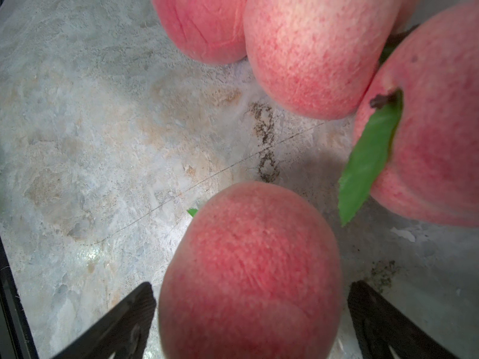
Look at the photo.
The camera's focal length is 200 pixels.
How far is the peach at (252, 294) from where the fingertips are?
A: 0.017 m
B: 0.034 m
B
